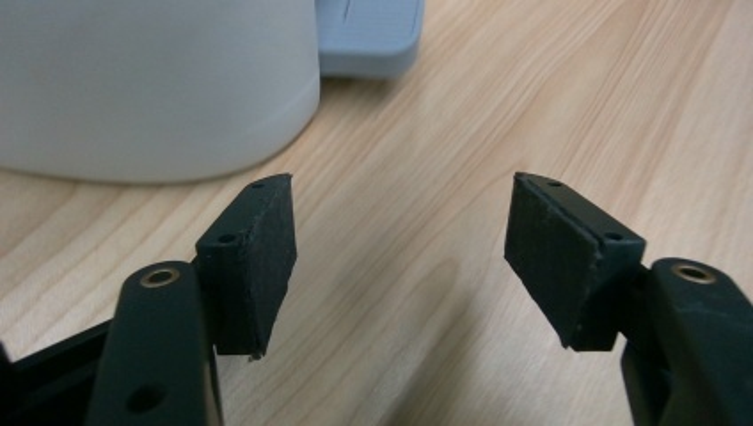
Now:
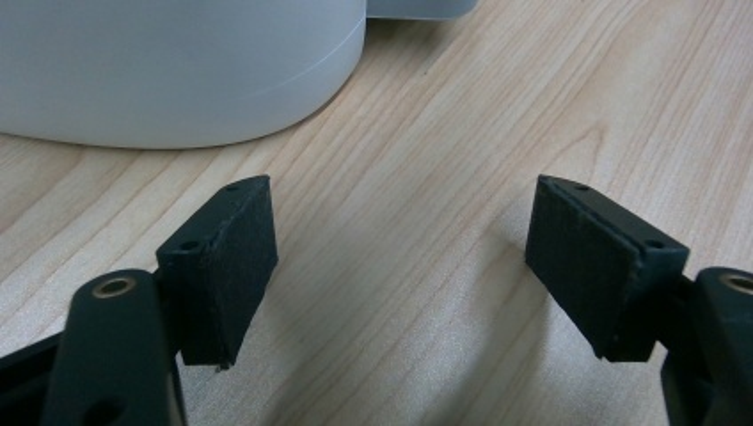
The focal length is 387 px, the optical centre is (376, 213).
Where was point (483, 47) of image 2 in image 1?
[427, 94]
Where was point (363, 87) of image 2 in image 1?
[321, 130]
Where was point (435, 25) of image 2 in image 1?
[383, 79]
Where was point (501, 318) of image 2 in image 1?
[427, 327]
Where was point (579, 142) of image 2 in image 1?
[504, 177]
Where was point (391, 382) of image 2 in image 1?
[331, 380]
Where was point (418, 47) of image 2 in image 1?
[371, 94]
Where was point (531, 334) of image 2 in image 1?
[452, 340]
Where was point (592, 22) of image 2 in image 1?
[521, 73]
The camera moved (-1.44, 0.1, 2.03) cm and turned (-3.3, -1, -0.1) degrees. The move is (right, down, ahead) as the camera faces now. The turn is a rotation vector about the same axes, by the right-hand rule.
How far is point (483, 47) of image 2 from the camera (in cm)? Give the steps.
In image 1: (427, 94)
Lens distortion: small
Without the rotation = (427, 94) rotated by (3.3, 1, 0.1) degrees = (435, 69)
Shift in x = 435 - 483 = -48 px
Pixels from centre = 435 - 376 = 59 px
Depth = (focal length * move right - pixels from centre * move ahead) / shift = (387 * (-1.44) - 59 * 2.03) / (-48) = (-557.28 - 119.77) / (-48) = -677.05 / (-48) = 14.1 cm
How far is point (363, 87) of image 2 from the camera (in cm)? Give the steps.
In image 1: (321, 130)
Lens distortion: small
Without the rotation = (321, 130) rotated by (3.3, 1, 0.1) degrees = (327, 106)
Shift in x = 327 - 363 = -36 px
Pixels from centre = 327 - 376 = -49 px
Depth = (focal length * move right - pixels from centre * move ahead) / shift = (387 * (-1.44) - (-49) * 2.03) / (-36) = (-557.28 - (-99.47)) / (-36) = -457.81 / (-36) = 12.7 cm
